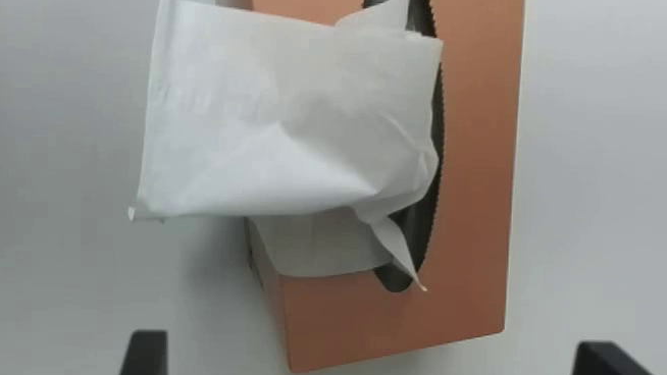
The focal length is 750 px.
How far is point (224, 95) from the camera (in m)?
0.248
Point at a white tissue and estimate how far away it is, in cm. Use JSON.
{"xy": [289, 100], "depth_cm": 25.1}
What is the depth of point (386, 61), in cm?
24.1
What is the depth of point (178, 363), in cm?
51.8
